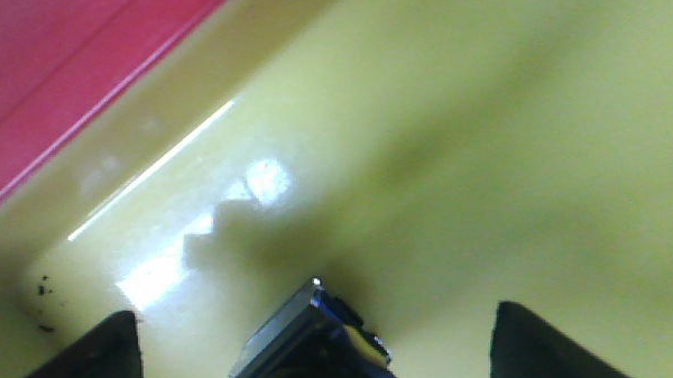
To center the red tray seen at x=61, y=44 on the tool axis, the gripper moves 8 centimetres to the left and 6 centimetres up.
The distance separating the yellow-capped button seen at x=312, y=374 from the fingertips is 2 centimetres.
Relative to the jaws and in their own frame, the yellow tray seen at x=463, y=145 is 4 centimetres to the right, 3 centimetres up and 6 centimetres forward.
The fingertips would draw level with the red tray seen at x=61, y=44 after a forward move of 7 centimetres.
